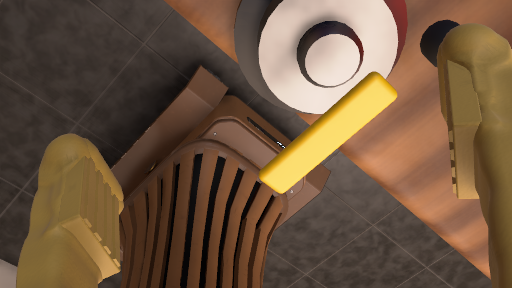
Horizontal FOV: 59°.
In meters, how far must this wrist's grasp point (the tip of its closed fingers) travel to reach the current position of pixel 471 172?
0.060

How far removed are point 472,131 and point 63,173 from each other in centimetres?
10.2

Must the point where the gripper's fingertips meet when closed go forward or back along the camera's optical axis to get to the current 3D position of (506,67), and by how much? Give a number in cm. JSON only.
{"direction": "back", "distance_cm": 3.2}

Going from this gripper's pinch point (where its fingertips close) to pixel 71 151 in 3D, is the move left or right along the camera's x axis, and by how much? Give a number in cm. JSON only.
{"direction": "left", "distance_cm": 5.5}

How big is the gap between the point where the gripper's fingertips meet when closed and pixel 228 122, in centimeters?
87.4

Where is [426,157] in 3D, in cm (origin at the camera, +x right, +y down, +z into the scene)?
(12.0, 0.9, 31.5)

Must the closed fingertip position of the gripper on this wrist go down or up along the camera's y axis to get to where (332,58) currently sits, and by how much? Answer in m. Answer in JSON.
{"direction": "up", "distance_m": 0.037}

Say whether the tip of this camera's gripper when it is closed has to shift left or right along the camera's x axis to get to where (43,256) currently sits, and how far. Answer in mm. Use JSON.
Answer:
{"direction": "left", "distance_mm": 49}

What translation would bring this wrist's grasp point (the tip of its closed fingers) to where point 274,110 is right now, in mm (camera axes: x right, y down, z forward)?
(48, -84, 1080)

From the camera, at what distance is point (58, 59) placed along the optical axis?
111.2cm

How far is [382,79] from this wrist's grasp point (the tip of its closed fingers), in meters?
0.064

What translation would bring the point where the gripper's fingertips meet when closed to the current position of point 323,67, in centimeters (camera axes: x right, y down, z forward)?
(3.2, -3.2, 9.4)

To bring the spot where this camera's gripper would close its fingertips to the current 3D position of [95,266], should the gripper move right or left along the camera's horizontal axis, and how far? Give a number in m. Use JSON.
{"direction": "left", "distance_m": 0.043}

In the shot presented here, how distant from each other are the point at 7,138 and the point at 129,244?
20.48 inches

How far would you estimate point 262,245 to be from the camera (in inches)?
39.69

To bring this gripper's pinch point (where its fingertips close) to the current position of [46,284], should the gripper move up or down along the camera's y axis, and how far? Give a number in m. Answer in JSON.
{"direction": "down", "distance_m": 0.036}

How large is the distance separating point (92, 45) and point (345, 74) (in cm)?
99.5

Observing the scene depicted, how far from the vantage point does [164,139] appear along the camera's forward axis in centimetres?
109.7

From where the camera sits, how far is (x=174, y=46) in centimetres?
110.8

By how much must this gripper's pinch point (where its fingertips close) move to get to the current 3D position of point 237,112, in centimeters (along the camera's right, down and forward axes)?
(-4.5, -6.6, 90.4)
